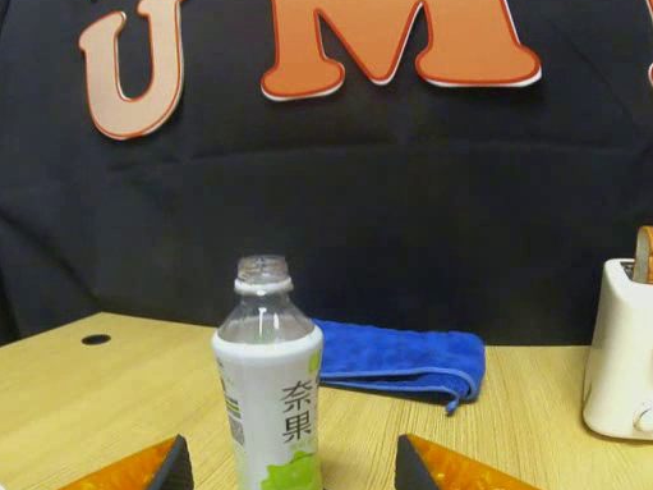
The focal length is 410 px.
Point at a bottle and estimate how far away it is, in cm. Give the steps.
Pixel: (270, 338)
Edges: (225, 397), (316, 396)
Apparent size = sqrt((316 - 225)**2 + (397 - 396)**2) = 91 px
True size ~ 4.6 cm
Distance from the camera = focal length * true size / apparent size = 410 * 4.6 / 91 = 20.7 cm
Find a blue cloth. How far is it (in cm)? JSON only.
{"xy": [378, 357], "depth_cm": 45.6}
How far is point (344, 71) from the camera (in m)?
0.460
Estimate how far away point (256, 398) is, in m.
0.191
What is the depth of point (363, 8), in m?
0.418
